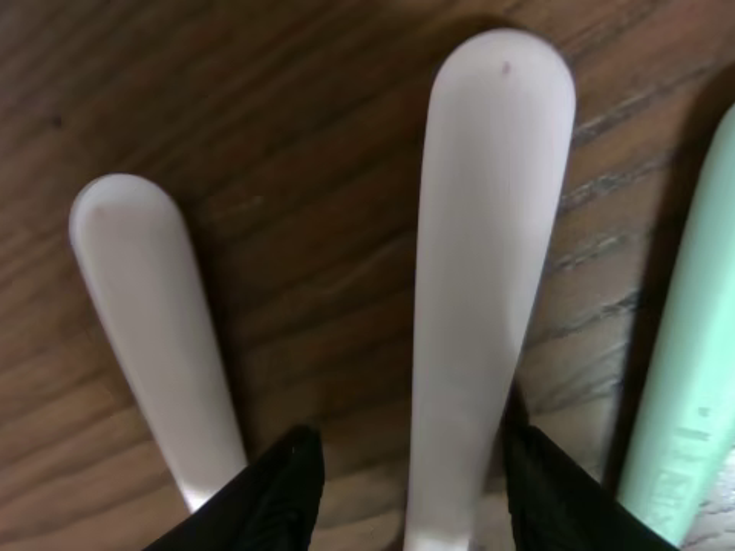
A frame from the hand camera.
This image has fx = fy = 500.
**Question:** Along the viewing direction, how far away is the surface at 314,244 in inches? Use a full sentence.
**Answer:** The depth of the surface at 314,244 is 3.6 inches.

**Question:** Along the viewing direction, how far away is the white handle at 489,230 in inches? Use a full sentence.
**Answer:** The depth of the white handle at 489,230 is 2.9 inches.

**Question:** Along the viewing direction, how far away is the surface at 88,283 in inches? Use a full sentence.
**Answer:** The depth of the surface at 88,283 is 3.8 inches.

